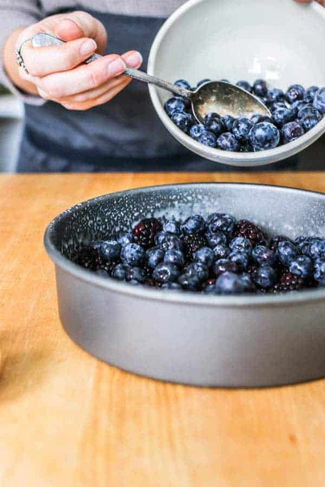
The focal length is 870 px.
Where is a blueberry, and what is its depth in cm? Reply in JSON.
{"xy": [233, 284], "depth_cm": 48.8}
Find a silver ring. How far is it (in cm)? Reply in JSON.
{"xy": [20, 56], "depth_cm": 67.0}
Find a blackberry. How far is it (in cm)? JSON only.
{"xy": [288, 283], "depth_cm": 53.3}
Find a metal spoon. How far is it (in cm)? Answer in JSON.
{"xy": [197, 97], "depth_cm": 67.5}
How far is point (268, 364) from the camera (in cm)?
47.2
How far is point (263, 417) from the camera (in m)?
0.461
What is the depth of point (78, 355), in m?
0.505
